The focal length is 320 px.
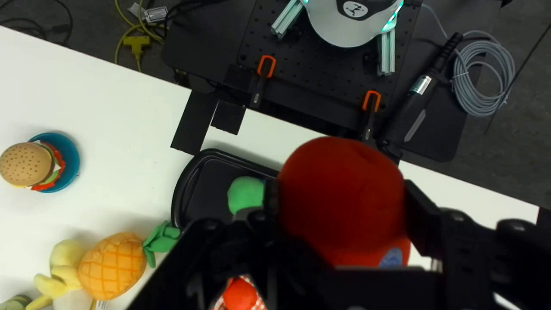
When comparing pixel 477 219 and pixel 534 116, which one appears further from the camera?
pixel 534 116

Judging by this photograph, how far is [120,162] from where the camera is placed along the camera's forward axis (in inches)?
21.25

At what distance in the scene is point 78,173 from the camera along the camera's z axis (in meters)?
0.531

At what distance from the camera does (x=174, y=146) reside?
54.8 centimetres

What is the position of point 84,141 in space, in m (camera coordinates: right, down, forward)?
(-0.326, -0.023, 0.537)

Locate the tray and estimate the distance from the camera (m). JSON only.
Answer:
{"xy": [206, 189], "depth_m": 0.546}

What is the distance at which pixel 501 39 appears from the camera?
4.858 feet

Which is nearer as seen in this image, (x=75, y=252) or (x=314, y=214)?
(x=314, y=214)

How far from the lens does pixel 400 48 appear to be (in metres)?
0.616

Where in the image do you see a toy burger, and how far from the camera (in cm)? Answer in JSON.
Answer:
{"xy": [26, 165], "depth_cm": 47.0}

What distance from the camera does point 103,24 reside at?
1332 millimetres

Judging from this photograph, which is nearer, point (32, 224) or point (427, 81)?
point (32, 224)

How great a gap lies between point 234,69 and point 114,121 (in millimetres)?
233

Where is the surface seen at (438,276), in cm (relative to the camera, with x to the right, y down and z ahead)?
(4.5, 3.4, 8.8)

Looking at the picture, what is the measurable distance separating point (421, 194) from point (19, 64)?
661 mm

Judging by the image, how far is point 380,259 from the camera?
0.440ft

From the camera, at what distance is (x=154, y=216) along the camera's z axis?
540mm

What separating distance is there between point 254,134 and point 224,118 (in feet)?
0.198

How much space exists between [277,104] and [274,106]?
1.2cm
